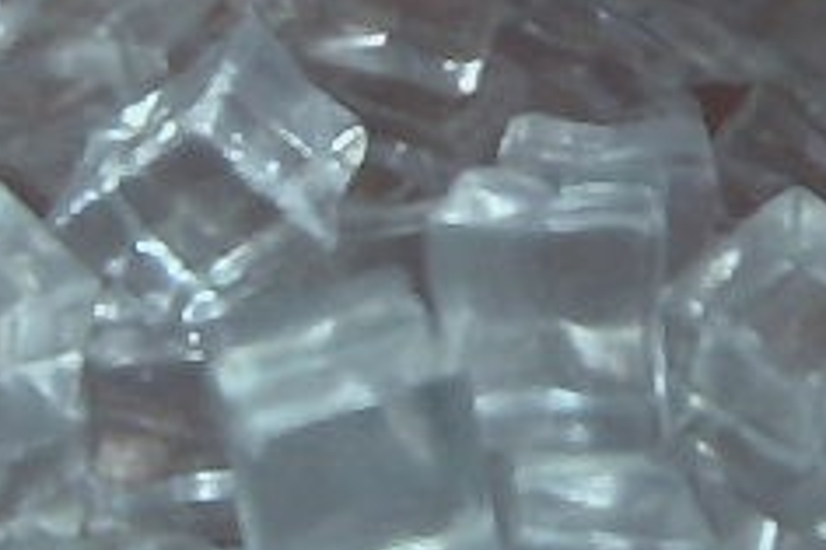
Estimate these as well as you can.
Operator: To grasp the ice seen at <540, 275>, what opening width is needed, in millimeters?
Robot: 22 millimeters wide.
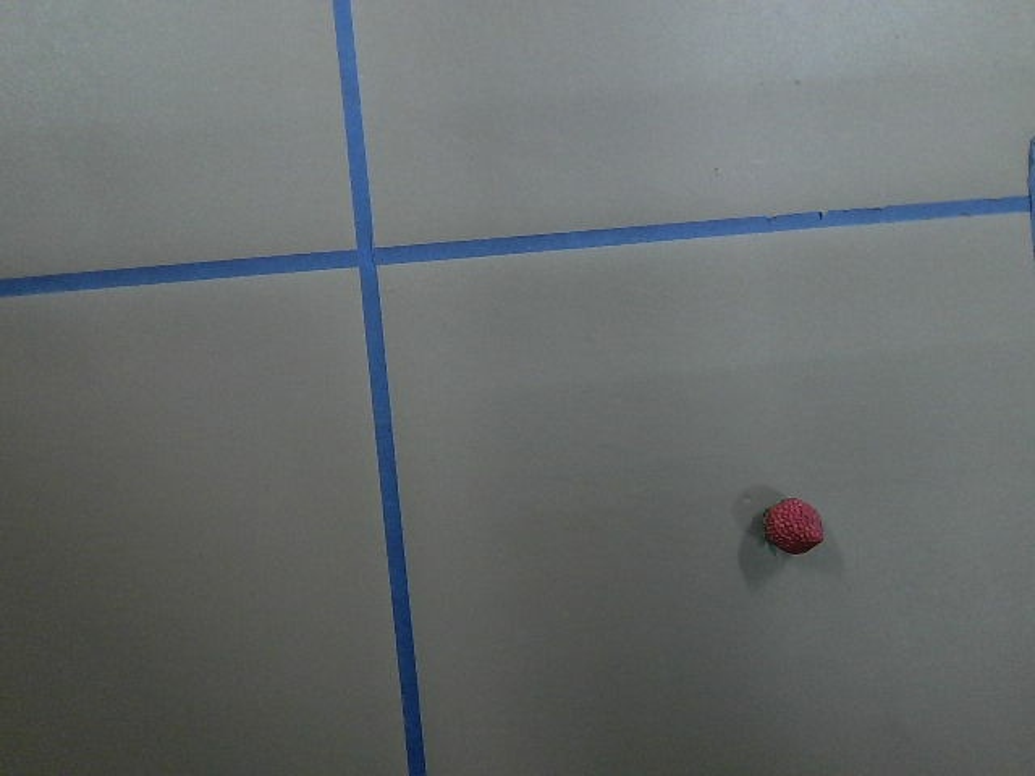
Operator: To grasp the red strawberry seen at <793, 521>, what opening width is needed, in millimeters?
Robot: 31 millimeters wide.
